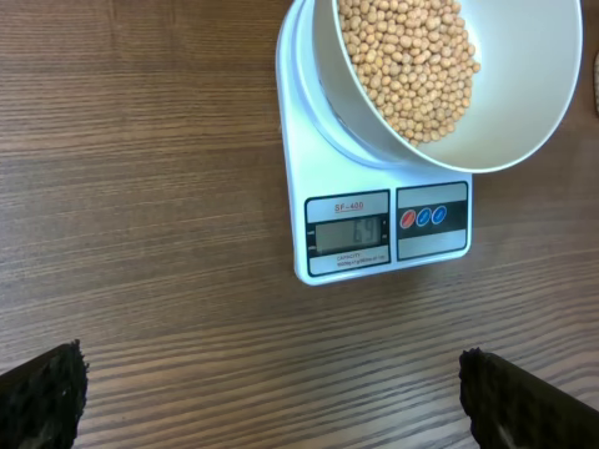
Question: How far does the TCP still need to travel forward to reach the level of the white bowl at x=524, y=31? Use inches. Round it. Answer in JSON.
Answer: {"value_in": 9}

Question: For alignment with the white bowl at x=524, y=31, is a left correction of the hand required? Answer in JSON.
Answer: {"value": false}

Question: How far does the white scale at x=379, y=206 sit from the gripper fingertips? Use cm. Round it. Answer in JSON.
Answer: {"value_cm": 21}

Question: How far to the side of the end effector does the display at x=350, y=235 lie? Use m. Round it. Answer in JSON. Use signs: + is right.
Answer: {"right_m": 0.05}

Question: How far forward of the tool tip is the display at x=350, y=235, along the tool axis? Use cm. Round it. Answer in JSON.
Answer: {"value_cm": 18}

